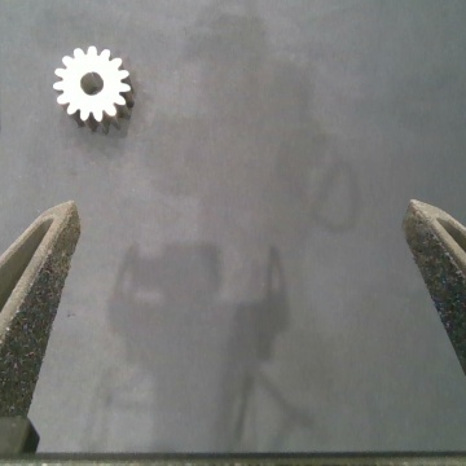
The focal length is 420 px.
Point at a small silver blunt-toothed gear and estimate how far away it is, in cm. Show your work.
Position in the image: (95, 88)
Edges: (69, 114), (121, 62)
Apparent size = √((121 − 69)² + (114 − 62)²) = 74 px
True size ≈ 4.9 cm
Depth = focal length × true size / apparent size = 420 × 4.9 / 74 = 27.8 cm
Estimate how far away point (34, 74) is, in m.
0.305
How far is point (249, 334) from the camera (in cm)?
31.3
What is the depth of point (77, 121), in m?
0.294
